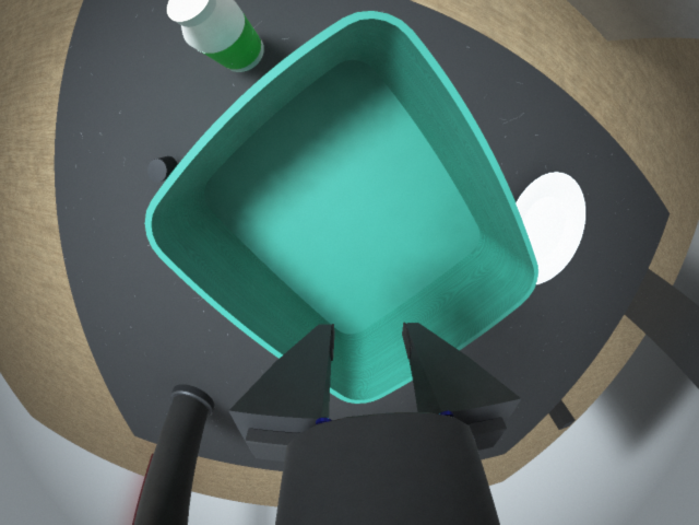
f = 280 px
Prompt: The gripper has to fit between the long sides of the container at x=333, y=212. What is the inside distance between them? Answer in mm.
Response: 237

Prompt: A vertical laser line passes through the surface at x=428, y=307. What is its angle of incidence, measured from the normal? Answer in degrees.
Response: 90

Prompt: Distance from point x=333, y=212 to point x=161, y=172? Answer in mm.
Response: 201

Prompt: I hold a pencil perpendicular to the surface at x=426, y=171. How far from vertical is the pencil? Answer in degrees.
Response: 0

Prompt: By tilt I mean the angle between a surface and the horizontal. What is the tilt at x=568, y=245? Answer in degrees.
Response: 19

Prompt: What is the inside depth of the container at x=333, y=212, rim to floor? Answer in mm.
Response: 116

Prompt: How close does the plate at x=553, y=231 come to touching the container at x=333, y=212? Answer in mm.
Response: 28

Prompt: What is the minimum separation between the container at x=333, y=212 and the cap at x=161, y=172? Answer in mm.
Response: 37

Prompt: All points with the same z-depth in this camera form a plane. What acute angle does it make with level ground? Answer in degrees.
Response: 27

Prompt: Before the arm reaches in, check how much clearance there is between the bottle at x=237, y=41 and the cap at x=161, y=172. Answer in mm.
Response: 117

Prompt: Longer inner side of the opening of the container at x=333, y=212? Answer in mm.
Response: 282

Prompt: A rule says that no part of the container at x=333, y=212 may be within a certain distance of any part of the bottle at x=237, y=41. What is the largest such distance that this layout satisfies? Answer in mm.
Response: 52

